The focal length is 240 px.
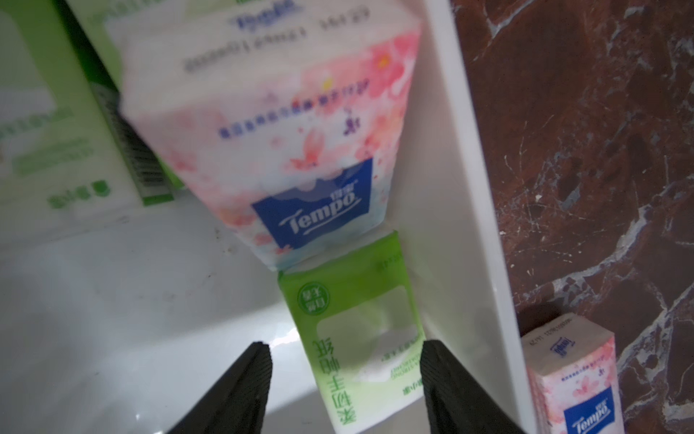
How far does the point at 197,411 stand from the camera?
0.06m

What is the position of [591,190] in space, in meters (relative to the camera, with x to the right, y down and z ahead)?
(0.155, -0.014, 0.153)

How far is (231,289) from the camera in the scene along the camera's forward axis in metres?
0.11

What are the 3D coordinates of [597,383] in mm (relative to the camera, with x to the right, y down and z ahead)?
(143, 89, 137)

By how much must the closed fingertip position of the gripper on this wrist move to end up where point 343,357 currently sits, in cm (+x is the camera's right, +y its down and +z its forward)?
(-0.1, 0.3, 0.2)

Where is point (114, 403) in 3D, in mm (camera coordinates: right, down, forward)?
(-101, 77, 107)

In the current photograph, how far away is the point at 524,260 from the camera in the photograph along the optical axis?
15.1 centimetres

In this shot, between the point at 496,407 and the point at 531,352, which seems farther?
the point at 531,352

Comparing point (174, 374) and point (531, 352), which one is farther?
point (531, 352)

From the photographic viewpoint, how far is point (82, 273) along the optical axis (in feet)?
0.32

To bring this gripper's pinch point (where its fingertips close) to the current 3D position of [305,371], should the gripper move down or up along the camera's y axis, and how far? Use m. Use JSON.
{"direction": "down", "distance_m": 0.026}

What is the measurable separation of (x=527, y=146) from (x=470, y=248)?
0.359 ft

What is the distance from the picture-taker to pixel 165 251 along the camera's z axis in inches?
4.09

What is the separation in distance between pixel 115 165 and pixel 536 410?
0.765ft

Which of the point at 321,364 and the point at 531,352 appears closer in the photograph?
the point at 321,364

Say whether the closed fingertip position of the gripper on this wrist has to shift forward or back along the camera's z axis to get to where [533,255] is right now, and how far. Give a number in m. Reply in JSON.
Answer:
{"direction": "forward", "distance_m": 0.056}

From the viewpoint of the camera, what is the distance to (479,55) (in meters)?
0.12

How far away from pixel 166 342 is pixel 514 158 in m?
0.20

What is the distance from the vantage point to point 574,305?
16.6 centimetres

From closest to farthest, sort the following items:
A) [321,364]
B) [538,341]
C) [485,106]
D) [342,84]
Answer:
[342,84] → [321,364] → [485,106] → [538,341]

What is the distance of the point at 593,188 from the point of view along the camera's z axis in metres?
0.15

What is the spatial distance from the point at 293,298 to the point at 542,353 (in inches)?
6.00

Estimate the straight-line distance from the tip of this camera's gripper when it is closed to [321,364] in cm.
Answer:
1.1

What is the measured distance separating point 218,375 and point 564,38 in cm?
24.5

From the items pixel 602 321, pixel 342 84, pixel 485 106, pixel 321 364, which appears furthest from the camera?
pixel 602 321

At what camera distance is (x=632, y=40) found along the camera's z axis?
142 millimetres
